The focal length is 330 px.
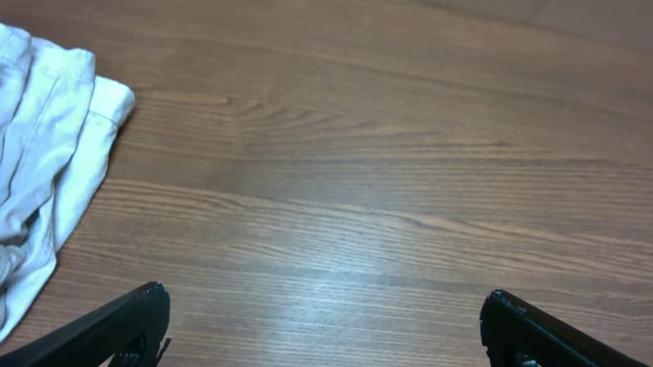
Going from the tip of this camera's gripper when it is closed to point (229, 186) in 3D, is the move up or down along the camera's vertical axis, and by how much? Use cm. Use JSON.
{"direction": "up", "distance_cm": 3.2}

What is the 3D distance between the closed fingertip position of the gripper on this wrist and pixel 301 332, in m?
0.23

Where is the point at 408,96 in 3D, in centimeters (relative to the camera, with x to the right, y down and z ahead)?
(11.0, -12.0, 45.0)

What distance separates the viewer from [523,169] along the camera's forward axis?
1.424 ft

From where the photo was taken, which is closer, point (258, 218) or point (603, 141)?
point (258, 218)

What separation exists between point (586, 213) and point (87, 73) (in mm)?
589

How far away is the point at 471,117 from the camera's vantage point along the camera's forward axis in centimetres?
45.5

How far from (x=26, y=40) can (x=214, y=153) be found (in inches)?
7.17

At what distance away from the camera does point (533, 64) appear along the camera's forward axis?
52.8 centimetres

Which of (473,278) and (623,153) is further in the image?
(623,153)

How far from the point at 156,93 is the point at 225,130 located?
0.09 metres

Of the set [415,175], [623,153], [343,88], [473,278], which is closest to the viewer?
[473,278]

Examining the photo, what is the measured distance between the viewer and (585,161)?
0.46 m

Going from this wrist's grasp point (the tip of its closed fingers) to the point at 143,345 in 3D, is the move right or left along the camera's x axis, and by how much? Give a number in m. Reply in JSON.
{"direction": "left", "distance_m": 0.046}

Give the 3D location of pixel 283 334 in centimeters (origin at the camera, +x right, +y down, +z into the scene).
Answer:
(-4.1, 13.8, 30.2)

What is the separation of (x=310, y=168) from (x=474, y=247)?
20.6 centimetres

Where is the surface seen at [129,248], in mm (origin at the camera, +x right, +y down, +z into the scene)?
(-186, 60, 307)

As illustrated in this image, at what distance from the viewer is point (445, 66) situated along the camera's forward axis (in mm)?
488

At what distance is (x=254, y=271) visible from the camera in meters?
0.32

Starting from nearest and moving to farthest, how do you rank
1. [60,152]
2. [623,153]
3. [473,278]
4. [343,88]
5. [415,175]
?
1. [60,152]
2. [473,278]
3. [415,175]
4. [343,88]
5. [623,153]

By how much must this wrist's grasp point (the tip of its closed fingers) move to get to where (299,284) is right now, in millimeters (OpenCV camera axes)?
(-26, 64, 227)

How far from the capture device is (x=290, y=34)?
458 mm

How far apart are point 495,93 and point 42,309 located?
58.0 cm

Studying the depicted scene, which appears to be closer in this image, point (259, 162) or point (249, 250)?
point (249, 250)

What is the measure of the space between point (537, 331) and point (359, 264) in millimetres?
276

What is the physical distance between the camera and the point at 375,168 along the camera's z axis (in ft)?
1.29

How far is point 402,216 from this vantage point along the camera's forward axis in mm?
373
